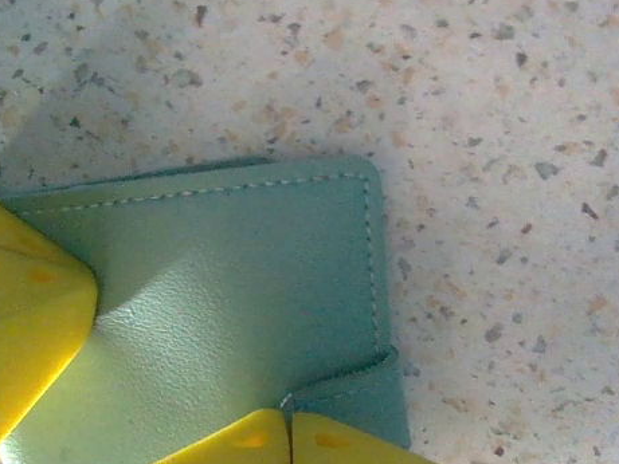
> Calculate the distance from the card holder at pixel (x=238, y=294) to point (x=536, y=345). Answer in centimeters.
6
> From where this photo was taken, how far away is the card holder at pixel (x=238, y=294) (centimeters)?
10
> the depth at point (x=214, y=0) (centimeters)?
10
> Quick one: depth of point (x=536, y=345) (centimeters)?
11
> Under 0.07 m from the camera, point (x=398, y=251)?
Nope
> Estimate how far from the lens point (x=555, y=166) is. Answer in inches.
4
